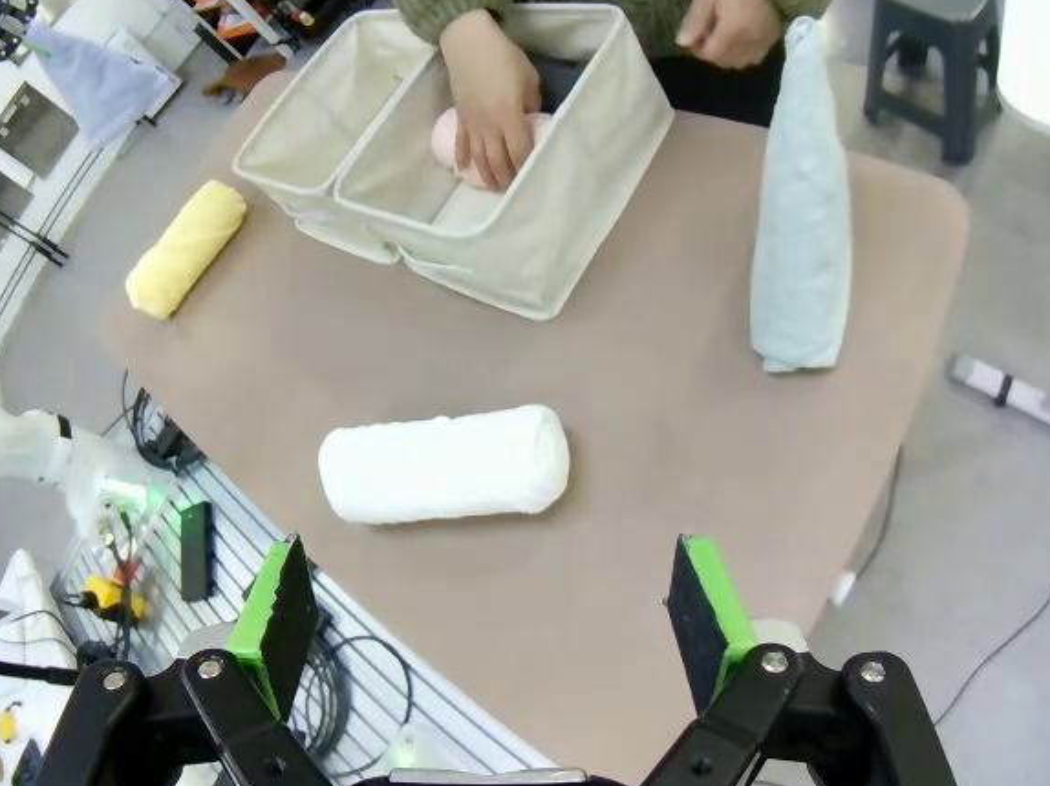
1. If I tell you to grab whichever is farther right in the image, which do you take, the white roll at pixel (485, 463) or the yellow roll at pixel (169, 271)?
the white roll
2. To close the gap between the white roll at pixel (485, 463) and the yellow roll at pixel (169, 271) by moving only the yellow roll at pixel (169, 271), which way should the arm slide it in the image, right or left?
right
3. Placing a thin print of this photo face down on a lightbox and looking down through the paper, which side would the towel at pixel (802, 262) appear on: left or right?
left
